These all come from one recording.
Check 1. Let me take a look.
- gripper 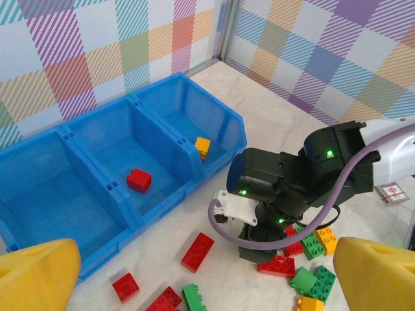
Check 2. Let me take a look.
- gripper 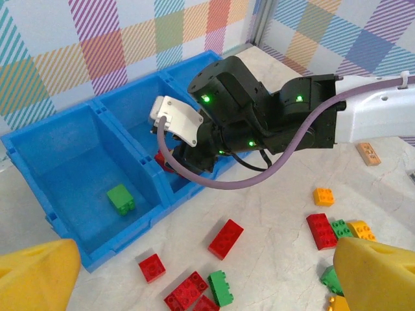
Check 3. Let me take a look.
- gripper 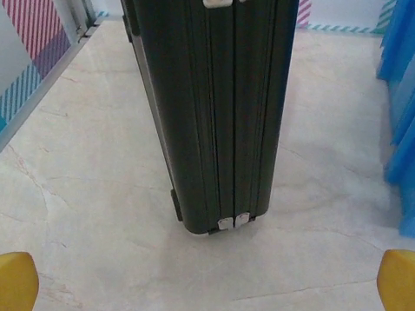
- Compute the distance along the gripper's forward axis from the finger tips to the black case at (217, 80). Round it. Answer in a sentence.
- Counting only the direction the gripper points, the black case at (217, 80) is ahead of the jaw tips by 0.07 metres.
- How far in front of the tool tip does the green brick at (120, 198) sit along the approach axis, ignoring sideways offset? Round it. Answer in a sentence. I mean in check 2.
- Along the gripper's pointing direction, the green brick at (120, 198) lies ahead of the fingertips by 0.30 metres.
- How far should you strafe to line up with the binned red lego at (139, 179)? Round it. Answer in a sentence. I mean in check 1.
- Relative to the jaws, the side-to-side position of the binned red lego at (139, 179) is 0.13 metres to the left.
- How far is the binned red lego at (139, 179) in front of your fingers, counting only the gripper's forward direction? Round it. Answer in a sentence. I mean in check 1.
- For the fingertips to be even with the binned red lego at (139, 179), the arm must advance 0.37 metres.
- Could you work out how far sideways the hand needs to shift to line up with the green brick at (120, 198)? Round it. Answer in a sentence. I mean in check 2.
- The sideways correction needed to align the end effector with the green brick at (120, 198) is 0.14 metres to the left.
